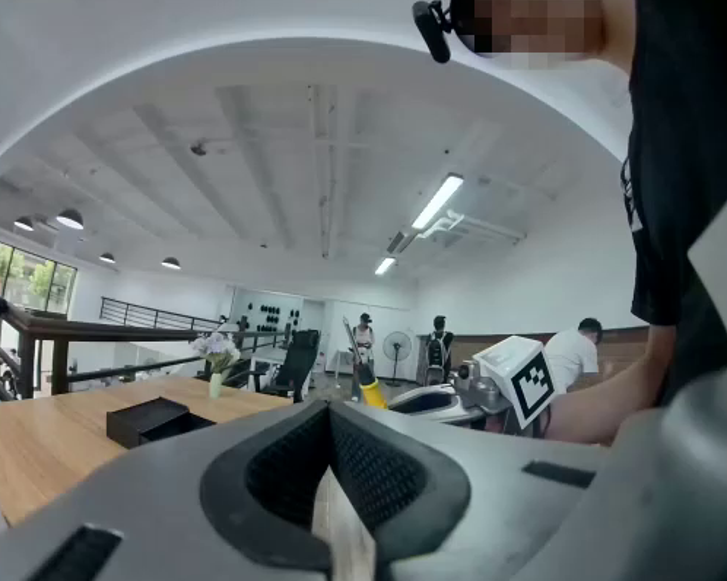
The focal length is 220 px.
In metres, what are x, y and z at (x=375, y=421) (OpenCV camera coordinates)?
(0.007, 0.056, 0.087)

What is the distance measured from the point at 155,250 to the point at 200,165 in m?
3.81

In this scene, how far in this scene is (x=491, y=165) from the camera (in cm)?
256.2

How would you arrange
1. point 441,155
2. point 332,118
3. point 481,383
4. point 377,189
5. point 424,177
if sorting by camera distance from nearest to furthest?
1. point 481,383
2. point 332,118
3. point 441,155
4. point 424,177
5. point 377,189

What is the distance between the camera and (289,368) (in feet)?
6.75

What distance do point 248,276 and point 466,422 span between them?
20.571 feet

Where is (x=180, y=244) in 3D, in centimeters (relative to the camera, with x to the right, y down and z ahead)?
(-527.4, -139.5, 503.9)

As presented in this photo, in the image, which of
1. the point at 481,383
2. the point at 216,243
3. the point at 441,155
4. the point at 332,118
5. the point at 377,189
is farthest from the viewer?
the point at 216,243

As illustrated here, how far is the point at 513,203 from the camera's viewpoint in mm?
2979

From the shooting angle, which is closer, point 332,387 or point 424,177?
point 424,177

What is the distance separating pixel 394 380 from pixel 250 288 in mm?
4740

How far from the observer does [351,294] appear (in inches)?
244.90

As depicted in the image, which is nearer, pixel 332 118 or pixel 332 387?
pixel 332 118

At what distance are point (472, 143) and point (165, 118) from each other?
418.5 centimetres

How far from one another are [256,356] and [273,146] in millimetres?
3119

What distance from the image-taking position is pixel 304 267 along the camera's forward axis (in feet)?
19.82

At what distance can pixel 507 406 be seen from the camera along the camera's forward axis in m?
0.19

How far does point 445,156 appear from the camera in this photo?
103.49 inches

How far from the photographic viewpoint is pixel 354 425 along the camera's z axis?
87 mm

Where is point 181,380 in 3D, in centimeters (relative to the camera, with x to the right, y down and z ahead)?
(-104.6, 53.7, 97.2)

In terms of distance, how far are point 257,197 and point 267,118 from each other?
6.700 ft

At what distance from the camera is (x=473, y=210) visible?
334.2 centimetres

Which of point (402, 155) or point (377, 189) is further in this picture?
point (377, 189)
